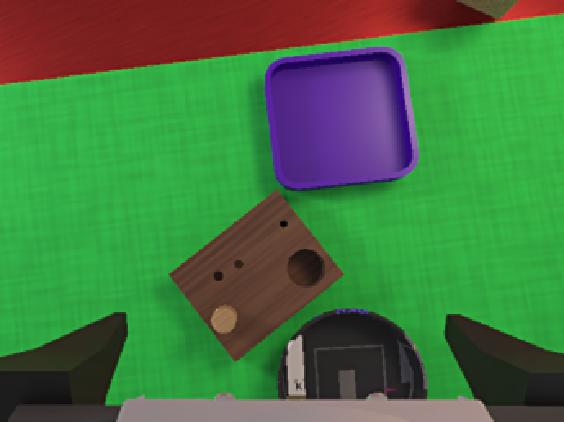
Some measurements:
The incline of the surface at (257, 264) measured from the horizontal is 0 deg.
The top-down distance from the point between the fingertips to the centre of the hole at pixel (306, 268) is 0.029 metres.
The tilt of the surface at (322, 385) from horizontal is 0 deg.
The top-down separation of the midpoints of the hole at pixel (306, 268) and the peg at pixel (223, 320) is 0.074 metres.
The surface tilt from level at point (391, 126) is 0 deg.
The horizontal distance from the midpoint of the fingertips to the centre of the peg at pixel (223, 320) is 0.045 metres.
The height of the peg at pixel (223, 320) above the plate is 0.020 metres.
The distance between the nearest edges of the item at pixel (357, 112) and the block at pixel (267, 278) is 0.007 metres.
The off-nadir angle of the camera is 5 deg.
